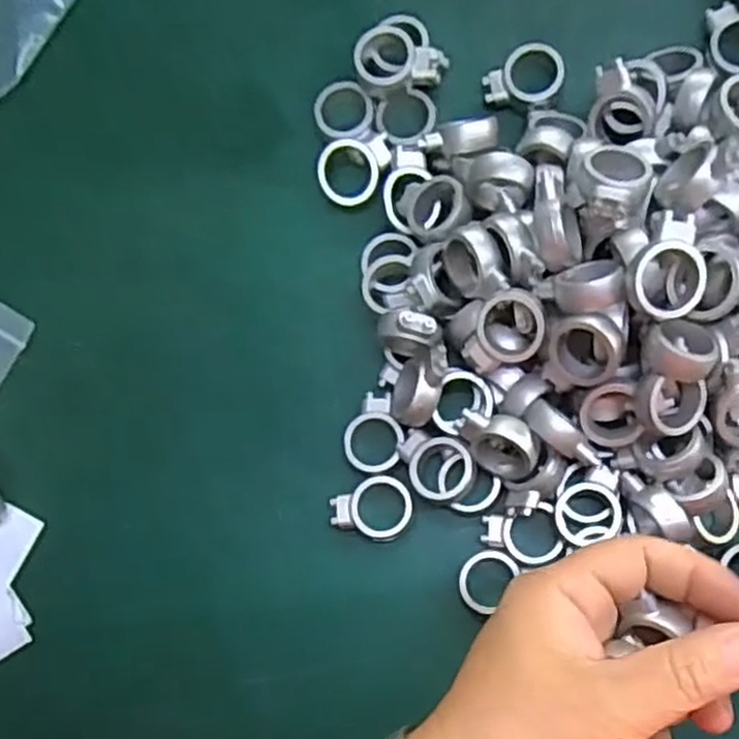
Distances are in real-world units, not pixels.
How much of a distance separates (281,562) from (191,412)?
0.258 feet

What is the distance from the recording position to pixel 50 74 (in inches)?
15.49

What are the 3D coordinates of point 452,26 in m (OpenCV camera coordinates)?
(0.040, -0.143, 0.368)

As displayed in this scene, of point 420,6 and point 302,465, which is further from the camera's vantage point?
point 420,6

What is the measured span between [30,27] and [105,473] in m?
0.201

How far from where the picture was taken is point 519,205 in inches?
12.13

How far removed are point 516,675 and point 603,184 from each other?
175 mm

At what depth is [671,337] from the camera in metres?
0.267

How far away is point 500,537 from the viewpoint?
0.293 metres

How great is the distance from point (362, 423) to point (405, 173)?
0.343 feet

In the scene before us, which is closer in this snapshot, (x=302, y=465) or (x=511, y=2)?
(x=302, y=465)

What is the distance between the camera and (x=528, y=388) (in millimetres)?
290

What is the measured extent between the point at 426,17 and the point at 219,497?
0.753 ft

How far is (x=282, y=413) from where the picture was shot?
33.8cm

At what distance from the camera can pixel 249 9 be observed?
390 mm

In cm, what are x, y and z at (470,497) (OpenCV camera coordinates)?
(4.2, 5.4, 30.3)

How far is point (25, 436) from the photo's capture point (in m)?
0.358

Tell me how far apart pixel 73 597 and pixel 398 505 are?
14.8 centimetres

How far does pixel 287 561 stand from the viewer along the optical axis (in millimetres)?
319

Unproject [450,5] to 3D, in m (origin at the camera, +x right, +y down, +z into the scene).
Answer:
(0.039, -0.152, 0.372)
